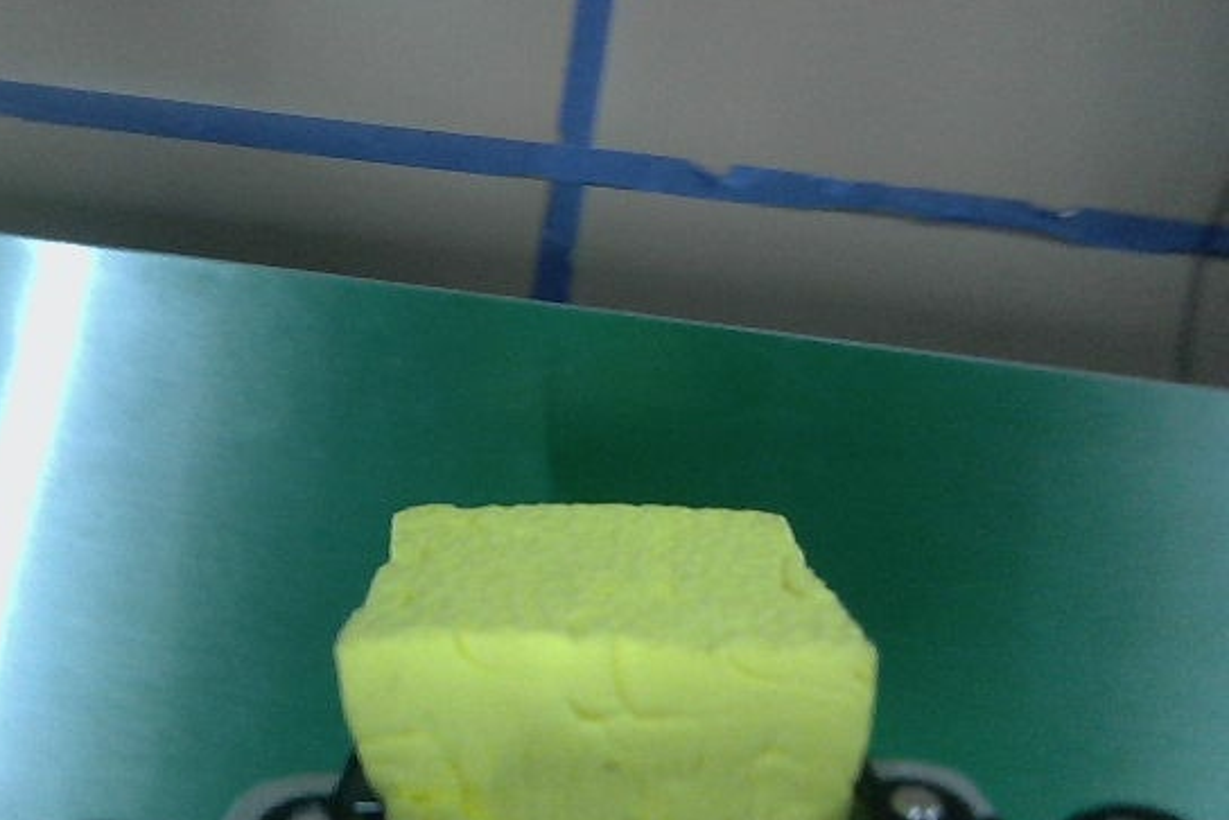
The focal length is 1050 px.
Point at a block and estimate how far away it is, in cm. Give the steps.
Pixel: (593, 690)
Opposite edges: (342, 690), (873, 690)
Size in the image = 873 - 342 = 531 px
Physical size ~ 5.9 cm
Distance = focal length * physical size / size in the image = 1050 * 5.9 / 531 = 11.7 cm
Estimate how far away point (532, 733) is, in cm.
11.8
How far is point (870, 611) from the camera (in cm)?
20.6
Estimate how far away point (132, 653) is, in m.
0.208
